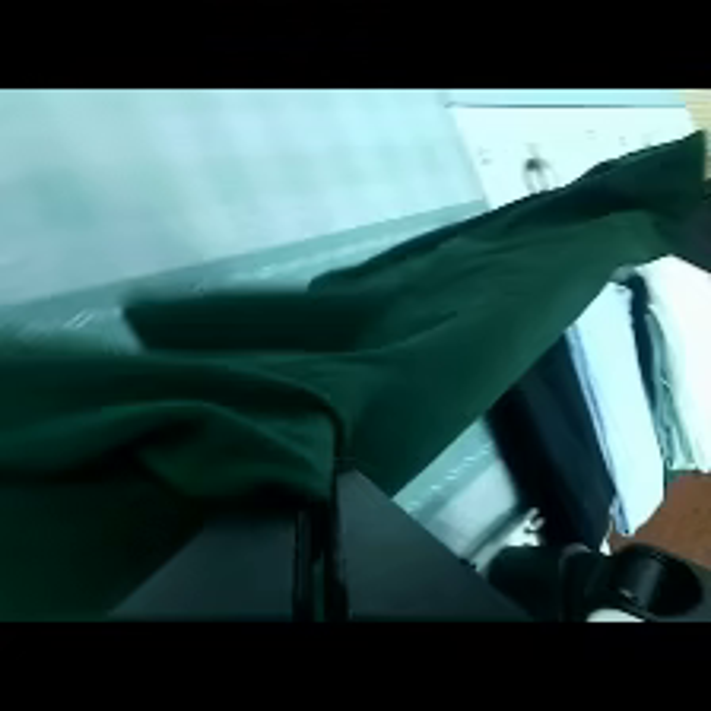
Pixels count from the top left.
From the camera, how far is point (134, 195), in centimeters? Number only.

51.4

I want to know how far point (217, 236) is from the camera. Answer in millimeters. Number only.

558

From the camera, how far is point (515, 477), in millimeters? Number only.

763

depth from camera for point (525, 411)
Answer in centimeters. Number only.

74.2

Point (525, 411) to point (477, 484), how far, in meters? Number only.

0.089

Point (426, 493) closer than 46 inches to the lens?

Yes.

